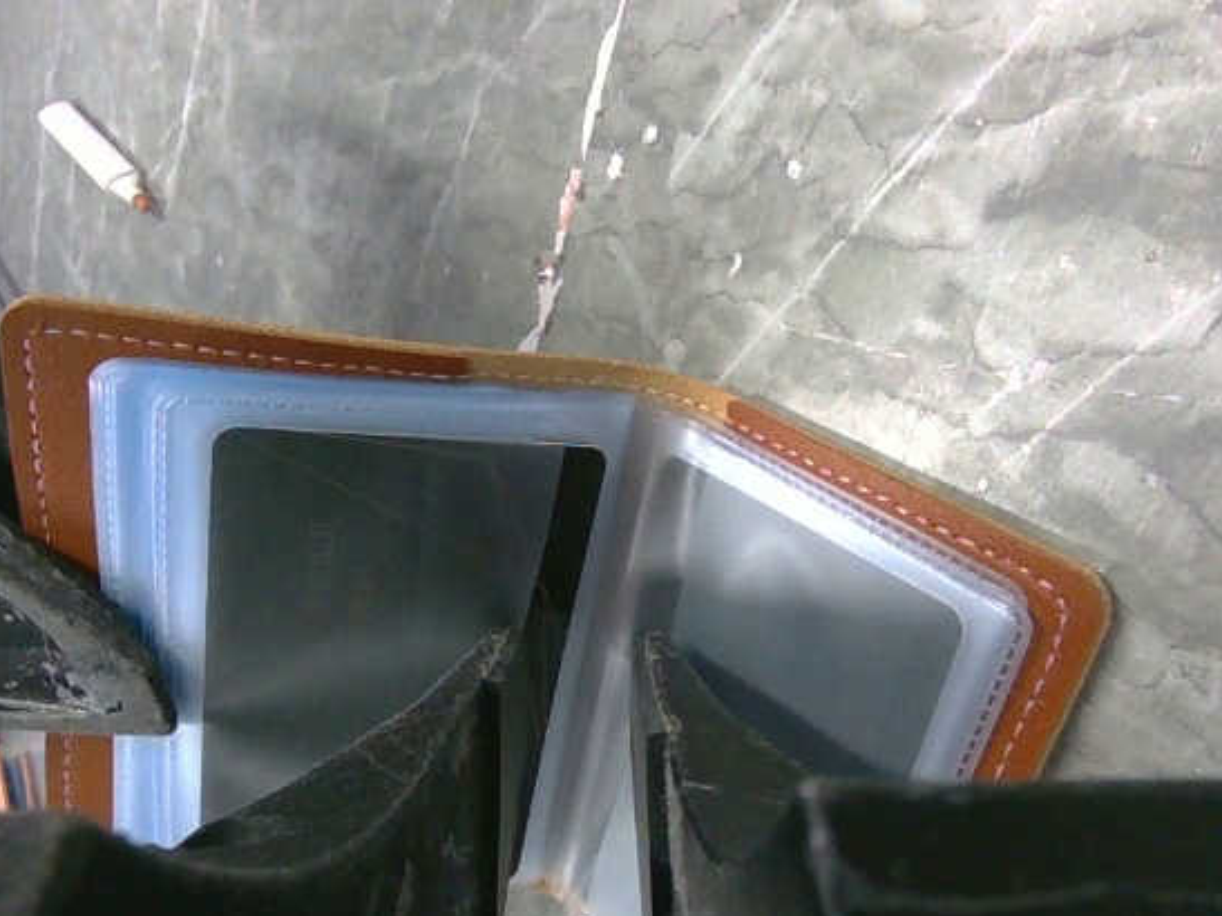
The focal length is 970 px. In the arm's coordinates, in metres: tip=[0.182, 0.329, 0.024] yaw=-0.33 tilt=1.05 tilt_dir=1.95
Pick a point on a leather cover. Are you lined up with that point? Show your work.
Leather cover: pixel (63, 336)
Where the gripper would land if lowered vertically: (615, 644)
Offset right in the picture ≈ -0.017 m
Offset up in the picture ≈ 0.046 m
Picture right, in the arm's axes = (cos(yaw), sin(yaw)) = (cos(-0.33), sin(-0.33)) = (0.946, -0.324)
Picture up, in the arm's axes = (-sin(yaw), cos(yaw)) = (0.324, 0.946)
Move = offset right × picture right + offset up × picture up = -0.017 × (0.946, -0.324) + 0.046 × (0.324, 0.946) = (-0.001, 0.049) m
New position = tip + move = (0.182, 0.329) + (-0.001, 0.049) = (0.181, 0.378) m
Distance to move = √((-0.001)² + 0.049²) = 0.049 m
Lined up (within 0.02 m)? 0.049 ≥ 0.02, so no
